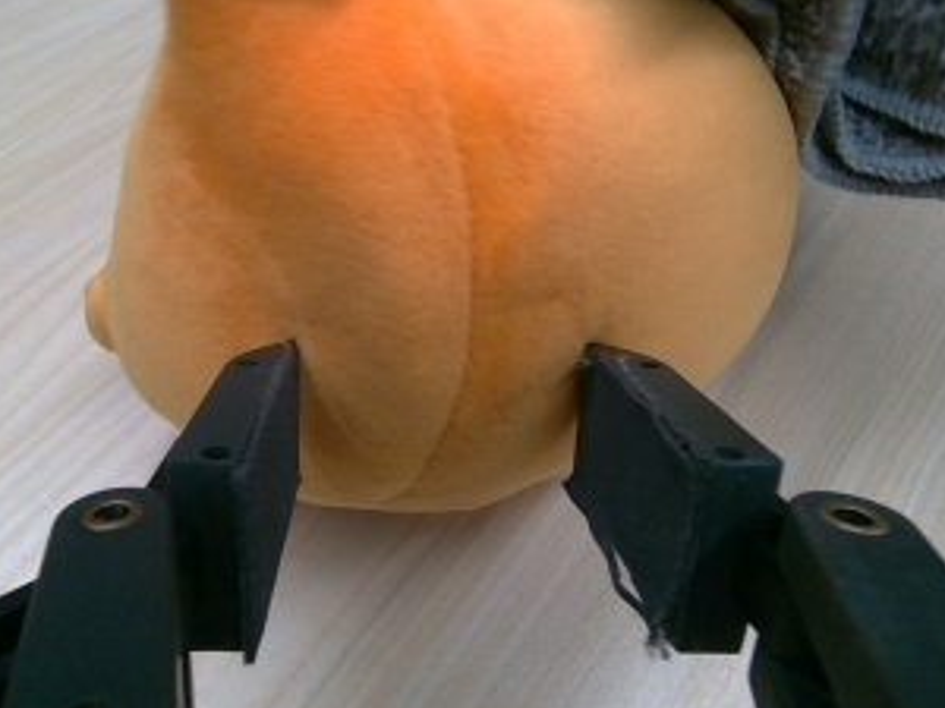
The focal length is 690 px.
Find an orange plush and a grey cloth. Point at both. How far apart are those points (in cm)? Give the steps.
Orange plush: at (461, 177), depth ≈ 10.8 cm
Grey cloth: at (911, 67), depth ≈ 12.8 cm
Offset across the image ≈ 9.2 cm
Depth offset = 12.8 - 10.8 = 2.0 cm
Straight-line distance = √(offset across the image² + depth offset²) = √(9.2² + 2.0²) = 9.4 cm
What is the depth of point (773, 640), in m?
0.071
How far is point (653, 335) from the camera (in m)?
0.114
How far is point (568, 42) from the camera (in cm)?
11.1
